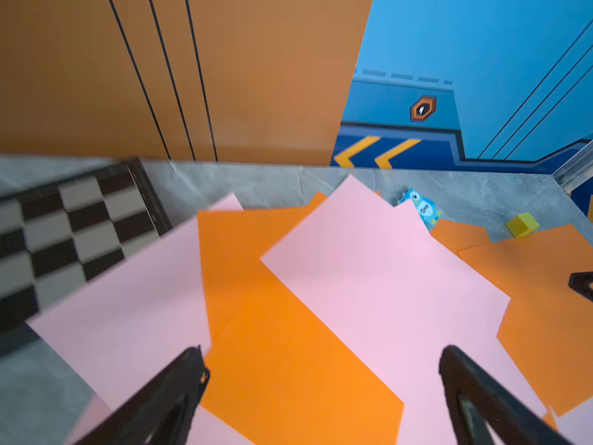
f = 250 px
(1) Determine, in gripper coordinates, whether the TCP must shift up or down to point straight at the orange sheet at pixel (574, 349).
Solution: Down
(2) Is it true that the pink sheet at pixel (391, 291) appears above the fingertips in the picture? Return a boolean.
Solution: True
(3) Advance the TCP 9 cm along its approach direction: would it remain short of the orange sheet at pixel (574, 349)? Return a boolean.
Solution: True
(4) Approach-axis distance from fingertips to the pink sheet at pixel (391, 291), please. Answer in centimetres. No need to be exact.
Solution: 20 cm
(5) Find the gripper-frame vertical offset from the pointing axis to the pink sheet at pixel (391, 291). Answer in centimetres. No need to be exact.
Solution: 15 cm down
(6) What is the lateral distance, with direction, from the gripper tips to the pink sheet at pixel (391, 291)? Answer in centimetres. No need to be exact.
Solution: 9 cm to the right
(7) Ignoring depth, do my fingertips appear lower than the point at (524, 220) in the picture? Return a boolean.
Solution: True
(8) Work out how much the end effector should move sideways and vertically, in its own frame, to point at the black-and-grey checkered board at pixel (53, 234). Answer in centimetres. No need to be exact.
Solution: 28 cm to the left, 4 cm down
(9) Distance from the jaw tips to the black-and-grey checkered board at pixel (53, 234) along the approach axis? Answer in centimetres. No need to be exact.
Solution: 16 cm
